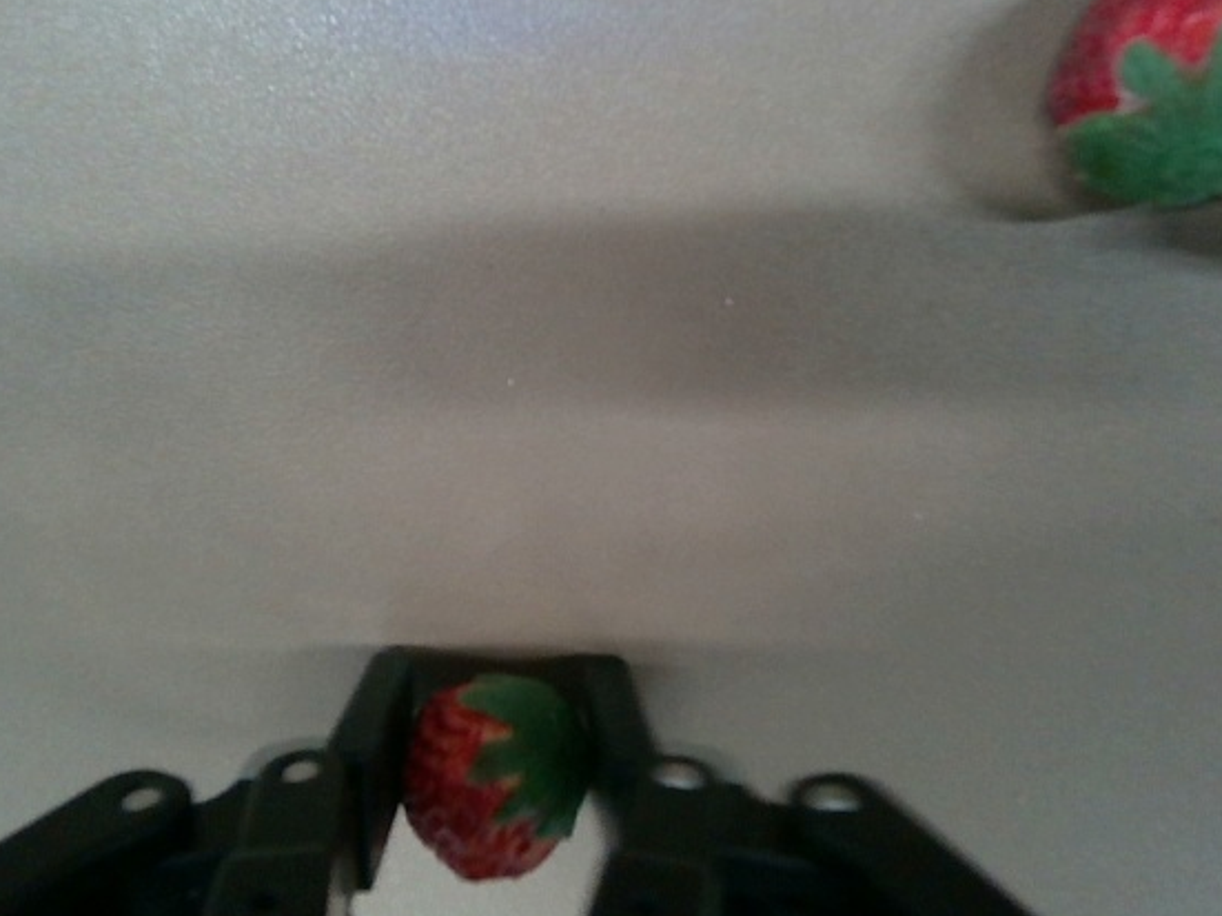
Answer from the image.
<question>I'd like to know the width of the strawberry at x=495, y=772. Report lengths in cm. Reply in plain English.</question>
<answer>Side to side, the width of the strawberry at x=495, y=772 is about 2.9 centimeters.</answer>
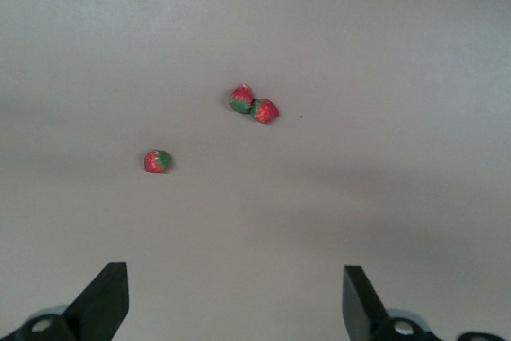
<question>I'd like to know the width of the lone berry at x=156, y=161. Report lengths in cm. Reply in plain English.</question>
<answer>Side to side, the width of the lone berry at x=156, y=161 is about 3.6 centimeters.</answer>
